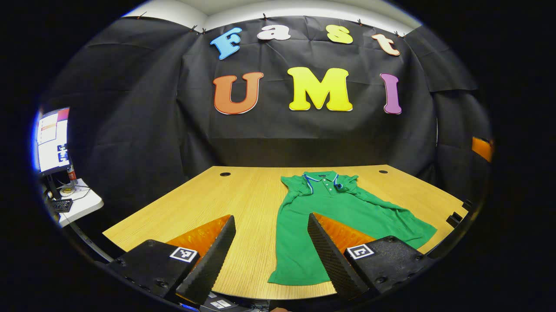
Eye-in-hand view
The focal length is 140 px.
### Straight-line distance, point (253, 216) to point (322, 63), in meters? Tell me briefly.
It comes to 0.909 metres.

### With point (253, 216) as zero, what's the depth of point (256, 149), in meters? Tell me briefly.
My estimate is 0.389 metres.

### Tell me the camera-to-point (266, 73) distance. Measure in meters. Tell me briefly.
The depth is 0.654 metres.

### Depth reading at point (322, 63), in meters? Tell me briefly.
It's about 0.597 metres away.

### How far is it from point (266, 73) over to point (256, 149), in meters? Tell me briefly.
Around 0.509 metres.

